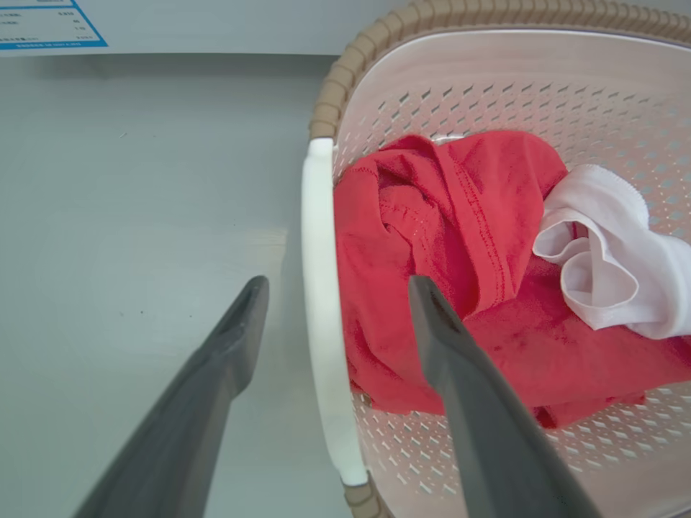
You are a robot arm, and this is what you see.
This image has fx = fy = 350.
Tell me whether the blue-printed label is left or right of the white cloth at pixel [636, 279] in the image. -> left
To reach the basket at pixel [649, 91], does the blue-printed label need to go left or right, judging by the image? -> right
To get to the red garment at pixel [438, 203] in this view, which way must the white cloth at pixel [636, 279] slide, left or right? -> left
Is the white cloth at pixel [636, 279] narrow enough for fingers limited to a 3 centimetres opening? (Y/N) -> N
